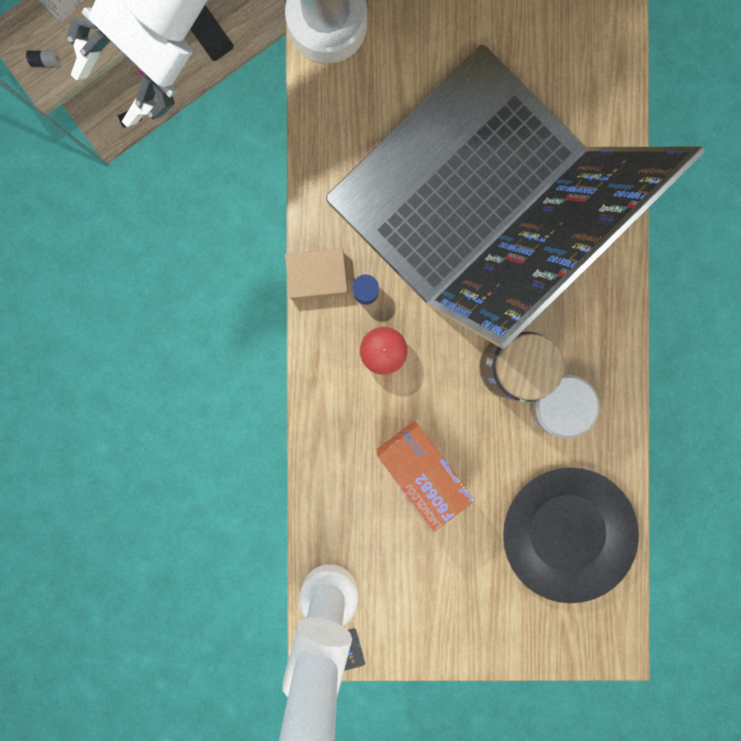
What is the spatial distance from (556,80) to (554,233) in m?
0.26

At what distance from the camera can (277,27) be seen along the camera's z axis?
1.61 metres

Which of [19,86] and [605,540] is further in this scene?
[19,86]

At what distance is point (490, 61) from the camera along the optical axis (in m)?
0.77

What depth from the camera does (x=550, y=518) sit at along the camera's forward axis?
0.78m

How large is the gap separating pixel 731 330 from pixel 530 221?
47.92 inches

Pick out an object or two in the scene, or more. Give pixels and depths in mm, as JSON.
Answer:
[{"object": "cylinder", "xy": [365, 289], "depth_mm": 741}, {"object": "plate", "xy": [570, 535], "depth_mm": 780}]

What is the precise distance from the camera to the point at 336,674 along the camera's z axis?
1.841 ft

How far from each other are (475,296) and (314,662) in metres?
0.45

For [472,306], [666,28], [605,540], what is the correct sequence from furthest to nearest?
1. [666,28]
2. [605,540]
3. [472,306]

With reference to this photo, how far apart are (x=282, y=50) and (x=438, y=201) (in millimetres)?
1149

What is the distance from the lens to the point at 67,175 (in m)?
1.62

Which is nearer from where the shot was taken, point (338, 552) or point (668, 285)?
point (338, 552)

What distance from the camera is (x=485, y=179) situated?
0.77m

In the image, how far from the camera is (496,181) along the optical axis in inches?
30.33

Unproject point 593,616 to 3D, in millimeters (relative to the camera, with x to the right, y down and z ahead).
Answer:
(310, 341, 784)

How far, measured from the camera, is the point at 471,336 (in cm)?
78.3

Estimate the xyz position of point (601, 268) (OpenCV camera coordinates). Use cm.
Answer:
(32.0, -14.1, 78.3)
